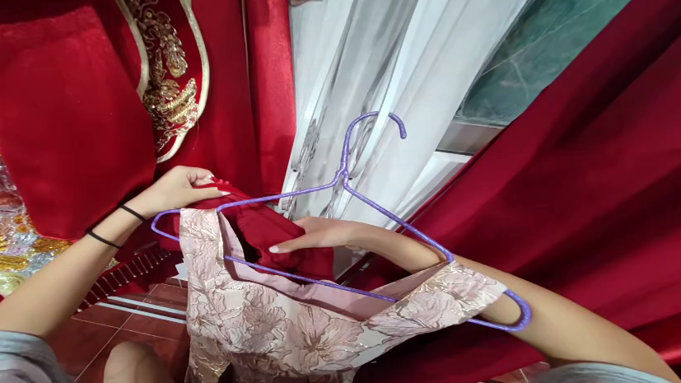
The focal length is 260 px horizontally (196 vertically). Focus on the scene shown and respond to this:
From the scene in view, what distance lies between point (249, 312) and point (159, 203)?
0.21 metres

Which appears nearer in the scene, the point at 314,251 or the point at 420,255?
the point at 420,255

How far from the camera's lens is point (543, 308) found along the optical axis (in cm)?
24.8

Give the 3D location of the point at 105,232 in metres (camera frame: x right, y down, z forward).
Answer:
(-0.243, 0.051, 0.217)

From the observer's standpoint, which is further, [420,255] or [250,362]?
[250,362]

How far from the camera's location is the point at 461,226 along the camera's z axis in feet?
1.74

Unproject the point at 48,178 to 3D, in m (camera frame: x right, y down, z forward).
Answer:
(-0.239, -0.021, 0.170)

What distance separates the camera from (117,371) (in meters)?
0.32

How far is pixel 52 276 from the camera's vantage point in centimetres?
16.9

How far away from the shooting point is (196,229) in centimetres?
26.7

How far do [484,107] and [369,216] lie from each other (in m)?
0.38

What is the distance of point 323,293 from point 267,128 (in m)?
0.38

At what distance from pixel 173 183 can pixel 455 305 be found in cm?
33.7

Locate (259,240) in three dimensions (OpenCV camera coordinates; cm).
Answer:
(-9.7, 7.7, 29.9)

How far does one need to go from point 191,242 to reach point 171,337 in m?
0.95

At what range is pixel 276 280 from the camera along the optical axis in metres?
0.31

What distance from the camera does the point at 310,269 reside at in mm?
323

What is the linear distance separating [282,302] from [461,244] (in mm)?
353

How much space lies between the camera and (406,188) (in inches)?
24.74

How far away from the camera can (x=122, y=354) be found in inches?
13.99
